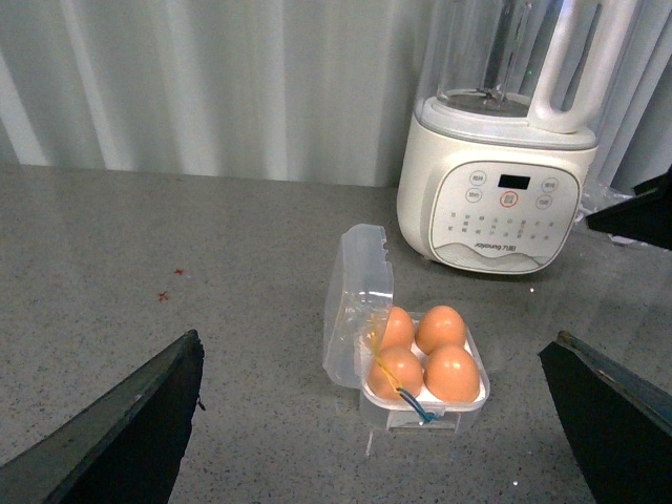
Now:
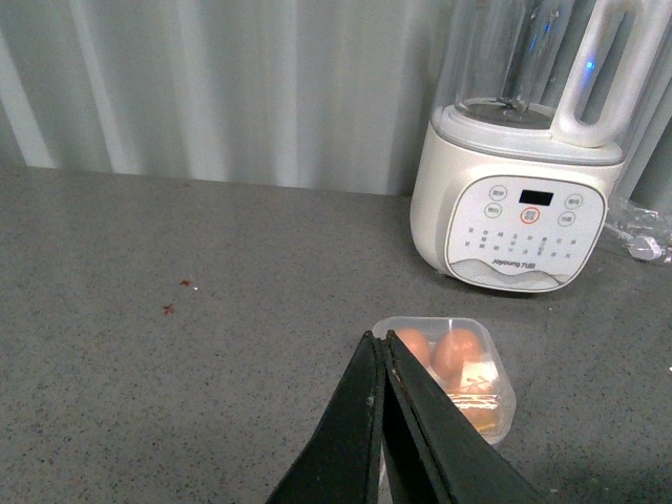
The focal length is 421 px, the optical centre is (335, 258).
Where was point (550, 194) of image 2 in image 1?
[527, 178]
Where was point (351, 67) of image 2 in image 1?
[337, 62]
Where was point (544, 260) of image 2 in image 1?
[524, 243]
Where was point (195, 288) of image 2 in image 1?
[189, 276]
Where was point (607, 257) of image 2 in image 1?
[587, 242]
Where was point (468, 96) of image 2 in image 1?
[449, 87]
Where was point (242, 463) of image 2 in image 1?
[236, 434]
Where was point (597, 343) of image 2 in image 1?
[576, 321]
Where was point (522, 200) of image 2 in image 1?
[501, 184]
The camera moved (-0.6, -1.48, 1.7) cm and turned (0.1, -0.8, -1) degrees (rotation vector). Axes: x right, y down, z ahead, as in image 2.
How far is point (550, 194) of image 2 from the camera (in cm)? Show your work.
Same point in image 1: (527, 178)
Lens distortion: small
Corrected for the turn = (527, 178) rotated by (-0.1, 0.8, 1) degrees = (535, 182)
Disparity in x = 535 - 550 = -15 px
Pixels from centre = 535 - 335 = 200 px
Depth = (focal length · move right - pixels from centre · move ahead) / disparity = (421 · (-0.6) - 200 · 1.7) / (-15) = (-252.6 - 340) / (-15) = -592.6 / (-15) = 39.5 cm
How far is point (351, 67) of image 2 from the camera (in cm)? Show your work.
Same point in image 1: (337, 62)
Lens distortion: small
Corrected for the turn = (337, 62) rotated by (-0.1, 0.8, 1) degrees = (346, 63)
Disparity in x = 346 - 351 = -5 px, too small to triangulate
Depth ≈ 60.1 cm
